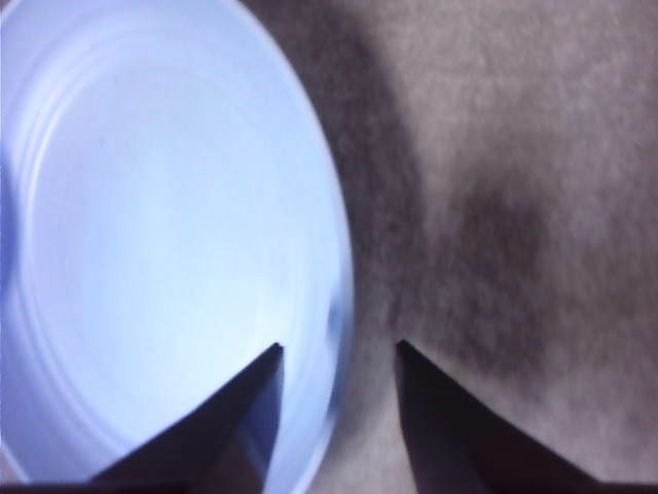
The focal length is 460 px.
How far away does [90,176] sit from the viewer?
189 millimetres

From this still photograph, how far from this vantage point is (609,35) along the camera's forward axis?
10.5 centimetres

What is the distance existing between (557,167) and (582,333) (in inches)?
1.59

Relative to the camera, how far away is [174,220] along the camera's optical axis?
0.556 feet

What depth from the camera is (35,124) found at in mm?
195

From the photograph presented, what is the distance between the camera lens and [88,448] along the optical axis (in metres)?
0.194

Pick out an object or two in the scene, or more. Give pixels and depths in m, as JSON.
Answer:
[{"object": "plate", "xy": [155, 237], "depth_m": 0.175}, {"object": "tabletop", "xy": [514, 206], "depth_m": 0.117}]

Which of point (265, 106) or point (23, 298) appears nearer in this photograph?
point (265, 106)

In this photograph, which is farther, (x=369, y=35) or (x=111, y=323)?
(x=111, y=323)

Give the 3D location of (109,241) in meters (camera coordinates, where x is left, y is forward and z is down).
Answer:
(0.091, 0.187, -0.002)

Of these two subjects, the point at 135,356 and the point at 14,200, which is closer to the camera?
the point at 135,356

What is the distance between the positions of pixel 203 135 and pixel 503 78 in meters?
0.098

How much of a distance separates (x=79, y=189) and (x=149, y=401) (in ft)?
0.298

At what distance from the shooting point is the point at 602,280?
10.9 centimetres

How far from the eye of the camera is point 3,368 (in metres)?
0.206

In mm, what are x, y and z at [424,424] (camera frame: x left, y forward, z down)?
(-17, 94, 36)

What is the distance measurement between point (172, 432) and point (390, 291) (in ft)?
0.239

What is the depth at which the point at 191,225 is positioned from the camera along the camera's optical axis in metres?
0.166
